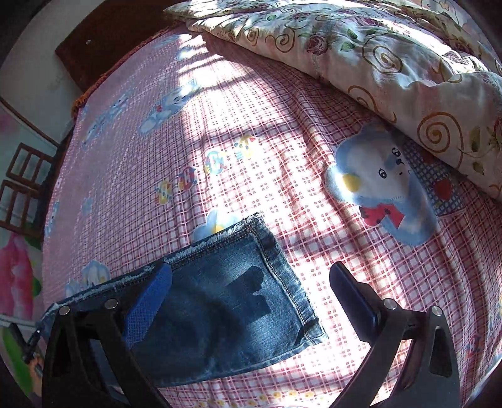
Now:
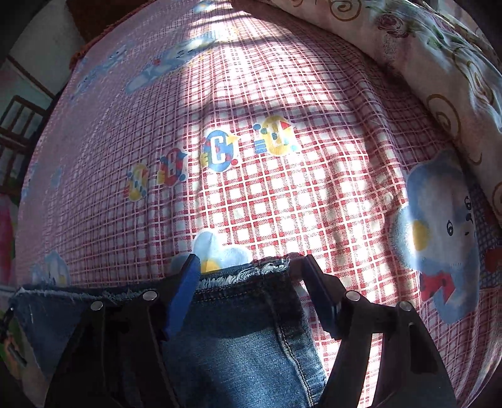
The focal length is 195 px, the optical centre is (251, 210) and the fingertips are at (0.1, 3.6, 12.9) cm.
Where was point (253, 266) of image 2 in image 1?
[242, 221]
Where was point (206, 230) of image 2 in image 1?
[214, 208]
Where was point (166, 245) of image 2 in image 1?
[189, 224]
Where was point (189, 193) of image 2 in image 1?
[200, 190]
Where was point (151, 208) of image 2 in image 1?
[177, 205]
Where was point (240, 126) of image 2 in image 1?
[226, 146]
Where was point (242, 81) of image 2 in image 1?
[224, 116]
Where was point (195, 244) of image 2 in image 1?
[208, 218]
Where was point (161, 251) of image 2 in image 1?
[186, 228]
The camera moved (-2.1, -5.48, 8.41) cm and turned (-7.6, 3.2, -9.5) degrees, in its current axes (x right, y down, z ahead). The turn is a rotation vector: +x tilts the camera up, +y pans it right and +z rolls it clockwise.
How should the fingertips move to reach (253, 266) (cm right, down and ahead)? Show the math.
Match in image 1: (242, 221)
Lens distortion: small
Without the rotation = (242, 221) rotated by (7.6, -3.2, 9.5) degrees = (231, 193)
Shift in y = 193 - 266 = -73 px
Pixels from centre = 193 - 210 = -17 px
Depth = (focal length · move down - pixels from centre · move ahead) / shift = (195 · (-5.48) - (-17) · 8.41) / (-73) = (-1068.6 - (-142.97)) / (-73) = -925.63 / (-73) = 12.7 cm
Right of the camera = (x - centre x) · depth / focal length = (253 - 251) · 12.7 / 195 = 0.1 cm
Down from the camera = (y - centre y) · depth / focal length = (266 - 210) · 12.7 / 195 = 3.6 cm
From the fingertips = (right, down, depth) - fingertips = (0.1, 3.6, 12.7) - (0.1, 3.6, 12.9) = (0.0, 0.0, -0.2) cm
Between the fingers? yes
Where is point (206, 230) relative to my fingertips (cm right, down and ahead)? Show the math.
Match in image 1: (214, 208)
Lens distortion: small
Without the rotation = (214, 208) rotated by (7.6, -3.2, 9.5) degrees = (205, 175)
Shift in y = 175 - 230 = -55 px
Pixels from centre = 175 - 210 = -35 px
Depth = (focal length · move down - pixels from centre · move ahead) / shift = (195 · (-5.48) - (-35) · 8.41) / (-55) = (-1068.6 - (-294.35)) / (-55) = -774.25 / (-55) = 14.1 cm
Right of the camera = (x - centre x) · depth / focal length = (206 - 251) · 14.1 / 195 = -3.3 cm
Down from the camera = (y - centre y) · depth / focal length = (230 - 210) · 14.1 / 195 = 1.4 cm
From the fingertips = (right, down, depth) - fingertips = (-3.3, 1.4, 14.1) - (0.1, 3.6, 12.9) = (-3.4, -2.2, 1.2) cm
Between the fingers? no
